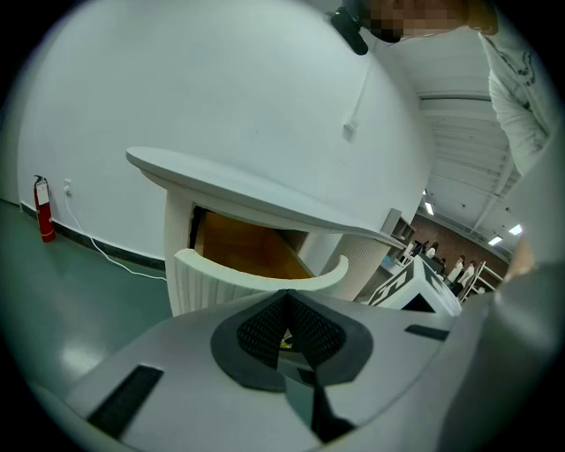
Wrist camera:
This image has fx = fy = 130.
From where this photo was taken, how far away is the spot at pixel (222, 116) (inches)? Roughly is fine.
Roughly 20 inches from the viewpoint.
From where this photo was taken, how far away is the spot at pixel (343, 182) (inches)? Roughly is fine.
Roughly 35 inches from the viewpoint.
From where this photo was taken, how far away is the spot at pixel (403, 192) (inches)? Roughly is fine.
Roughly 49 inches from the viewpoint.
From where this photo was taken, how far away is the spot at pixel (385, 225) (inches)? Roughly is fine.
Roughly 50 inches from the viewpoint.
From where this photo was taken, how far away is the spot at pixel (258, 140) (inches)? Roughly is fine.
Roughly 24 inches from the viewpoint.
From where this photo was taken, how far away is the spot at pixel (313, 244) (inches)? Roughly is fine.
Roughly 40 inches from the viewpoint.
